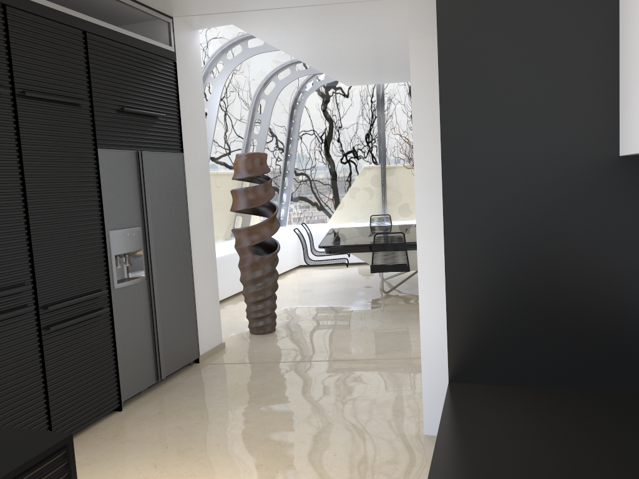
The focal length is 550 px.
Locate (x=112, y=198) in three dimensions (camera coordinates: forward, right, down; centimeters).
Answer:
(378, -141, -28)

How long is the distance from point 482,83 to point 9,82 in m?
2.64

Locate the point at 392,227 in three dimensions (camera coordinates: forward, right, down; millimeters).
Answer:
(8331, 1104, -174)

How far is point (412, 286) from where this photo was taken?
7643 millimetres

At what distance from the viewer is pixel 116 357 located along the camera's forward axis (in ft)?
12.4

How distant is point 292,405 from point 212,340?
4.93 ft

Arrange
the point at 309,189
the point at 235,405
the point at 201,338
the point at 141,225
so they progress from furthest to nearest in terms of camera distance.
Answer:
1. the point at 309,189
2. the point at 201,338
3. the point at 141,225
4. the point at 235,405

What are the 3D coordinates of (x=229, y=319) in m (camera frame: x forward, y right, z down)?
(6.35, -1.03, 0.91)

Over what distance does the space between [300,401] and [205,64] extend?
438 centimetres

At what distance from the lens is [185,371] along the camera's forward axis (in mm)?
4593

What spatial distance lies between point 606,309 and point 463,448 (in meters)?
0.61

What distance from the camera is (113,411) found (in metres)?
3.83

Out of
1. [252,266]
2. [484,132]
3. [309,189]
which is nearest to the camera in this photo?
[484,132]

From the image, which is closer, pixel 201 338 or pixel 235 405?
pixel 235 405

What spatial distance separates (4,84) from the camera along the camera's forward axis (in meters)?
2.99

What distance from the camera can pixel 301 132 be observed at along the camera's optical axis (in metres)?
9.73

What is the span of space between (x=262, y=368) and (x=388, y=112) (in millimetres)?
6141

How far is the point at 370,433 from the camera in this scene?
328 cm

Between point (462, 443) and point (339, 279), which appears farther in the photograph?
point (339, 279)

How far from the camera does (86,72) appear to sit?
3585mm

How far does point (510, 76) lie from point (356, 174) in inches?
332

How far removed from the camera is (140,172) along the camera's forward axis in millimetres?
4043
